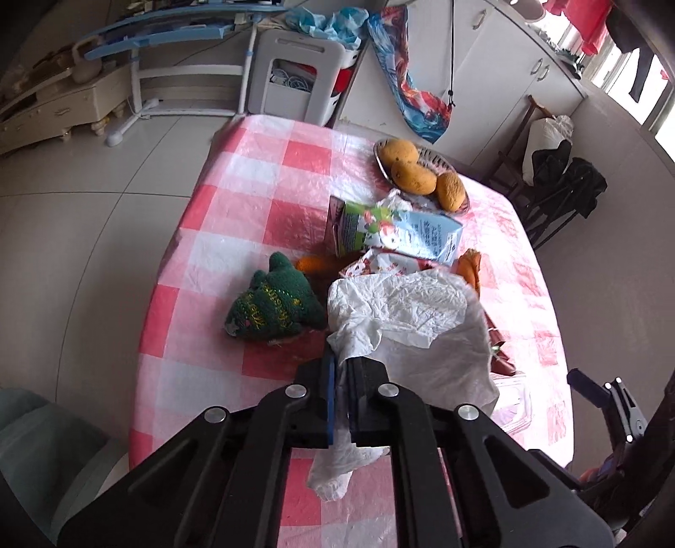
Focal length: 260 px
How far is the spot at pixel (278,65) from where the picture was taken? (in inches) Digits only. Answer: 30.4
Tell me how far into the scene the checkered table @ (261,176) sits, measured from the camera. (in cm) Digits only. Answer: 24.4
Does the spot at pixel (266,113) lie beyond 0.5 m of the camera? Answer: Yes
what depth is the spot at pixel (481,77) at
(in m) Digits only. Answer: 0.762
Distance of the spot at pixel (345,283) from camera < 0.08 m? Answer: No
